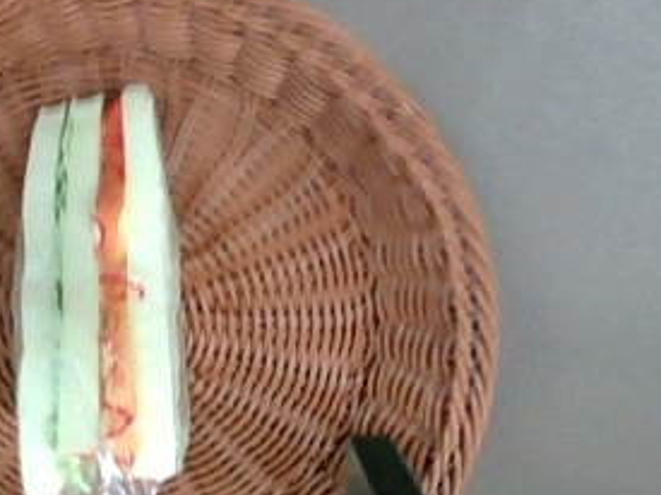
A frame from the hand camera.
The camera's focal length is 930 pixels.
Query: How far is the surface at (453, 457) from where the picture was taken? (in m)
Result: approximately 0.369 metres
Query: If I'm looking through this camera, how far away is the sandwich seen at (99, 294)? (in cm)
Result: approximately 29.9 centimetres
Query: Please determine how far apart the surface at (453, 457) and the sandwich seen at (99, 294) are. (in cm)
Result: approximately 15.2 centimetres
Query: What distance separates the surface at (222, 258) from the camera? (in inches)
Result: approximately 14.7 inches
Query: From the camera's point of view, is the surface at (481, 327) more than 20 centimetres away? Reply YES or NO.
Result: YES
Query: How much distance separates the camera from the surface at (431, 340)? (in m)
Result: approximately 0.372 metres
